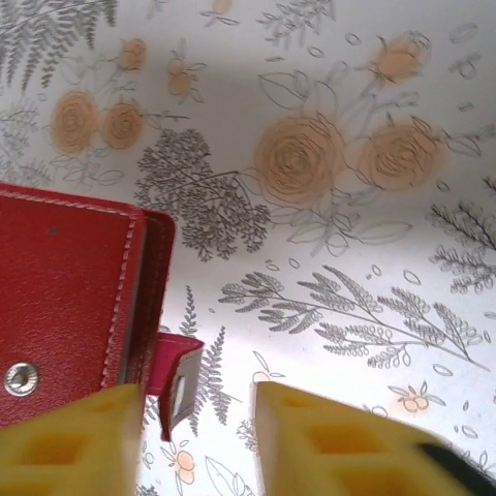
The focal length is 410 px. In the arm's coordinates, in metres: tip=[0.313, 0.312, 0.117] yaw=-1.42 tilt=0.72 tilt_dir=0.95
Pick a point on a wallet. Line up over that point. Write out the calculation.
Wallet: pixel (14, 300)
Spot straight below the gripper: (317, 333)
Offset right in the image ≈ -0.051 m
Offset up in the image ≈ 0.023 m
Image right, in the arm's axes = (cos(yaw), sin(yaw)) = (cos(-1.42), sin(-1.42)) = (0.150, -0.989)
Image up, in the arm's axes = (-sin(yaw), cos(yaw)) = (0.989, 0.150)
Move = offset right × image right + offset up × image up = -0.051 × (0.150, -0.989) + 0.023 × (0.989, 0.150) = (0.015, 0.054) m
Target = tip + move = (0.313, 0.312) + (0.015, 0.054) = (0.328, 0.366) m
Distance to move = √(0.015² + 0.054²) = 0.056 m
Lined up before moving (within 0.02 m)? 0.056 ≥ 0.02, so no
